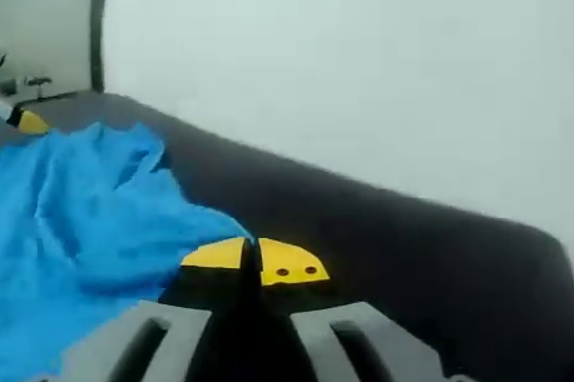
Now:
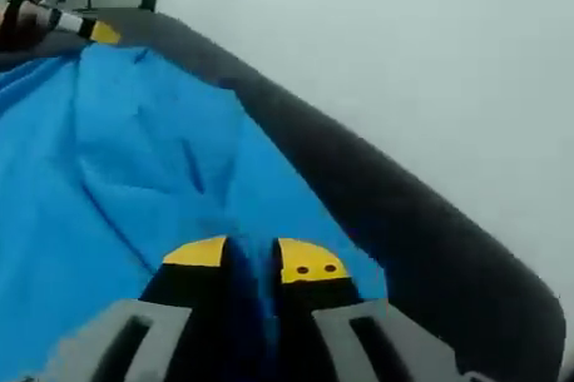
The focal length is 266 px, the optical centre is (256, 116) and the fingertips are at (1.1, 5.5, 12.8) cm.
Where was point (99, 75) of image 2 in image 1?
[64, 152]
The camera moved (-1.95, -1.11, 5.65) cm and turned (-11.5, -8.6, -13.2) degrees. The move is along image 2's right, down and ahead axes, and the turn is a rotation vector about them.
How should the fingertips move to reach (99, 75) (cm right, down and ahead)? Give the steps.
Match in image 1: (64, 152)
Lens distortion: too large to triangulate
Depth ~ 26.1 cm
Right of the camera ~ -17.8 cm
Down from the camera ~ -4.6 cm
Offset = (right, down, depth) - fingertips = (-17.8, -4.6, 26.1) - (1.1, 5.5, 12.8) = (-18.9, -10.1, 13.3) cm
Would the fingertips close on that exact spot? no
